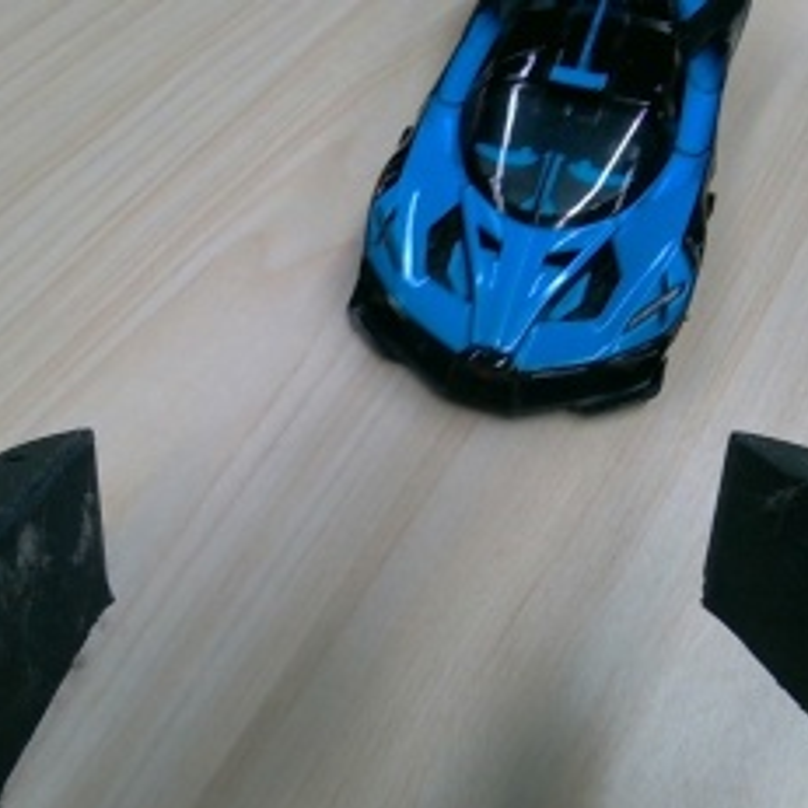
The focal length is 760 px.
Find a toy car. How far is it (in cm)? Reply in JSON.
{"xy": [543, 190], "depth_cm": 15.7}
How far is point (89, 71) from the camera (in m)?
0.221
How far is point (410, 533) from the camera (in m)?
0.147
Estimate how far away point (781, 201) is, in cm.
18.6
